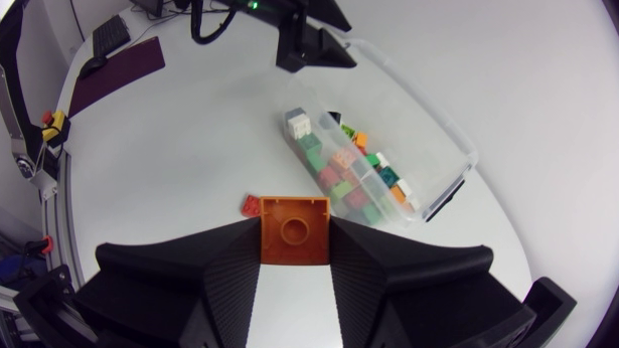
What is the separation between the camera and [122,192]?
31.7 centimetres

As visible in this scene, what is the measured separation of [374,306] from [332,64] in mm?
232

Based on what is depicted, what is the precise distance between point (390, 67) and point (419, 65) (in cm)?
27.9

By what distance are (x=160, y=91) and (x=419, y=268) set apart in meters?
0.60

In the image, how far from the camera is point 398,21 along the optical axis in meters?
0.49

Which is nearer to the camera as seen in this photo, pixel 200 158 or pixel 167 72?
pixel 200 158

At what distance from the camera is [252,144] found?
0.41m

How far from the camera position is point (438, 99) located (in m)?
0.52

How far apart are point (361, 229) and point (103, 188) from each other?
1.568 ft

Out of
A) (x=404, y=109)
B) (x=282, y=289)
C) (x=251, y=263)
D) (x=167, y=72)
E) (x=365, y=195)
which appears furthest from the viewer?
(x=167, y=72)

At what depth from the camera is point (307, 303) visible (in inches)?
11.78

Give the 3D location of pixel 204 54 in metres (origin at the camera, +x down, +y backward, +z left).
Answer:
(-0.333, -0.531, 0.292)

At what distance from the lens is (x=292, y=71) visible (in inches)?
7.48

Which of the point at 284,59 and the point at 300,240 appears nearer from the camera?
the point at 300,240

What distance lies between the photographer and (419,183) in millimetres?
369

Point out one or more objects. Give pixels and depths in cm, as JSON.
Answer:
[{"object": "orange brick", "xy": [294, 230], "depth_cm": 10.0}]

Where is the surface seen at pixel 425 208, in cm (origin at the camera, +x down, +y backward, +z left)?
(3.6, -20.8, -11.6)

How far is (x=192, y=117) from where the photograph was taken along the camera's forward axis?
422 mm
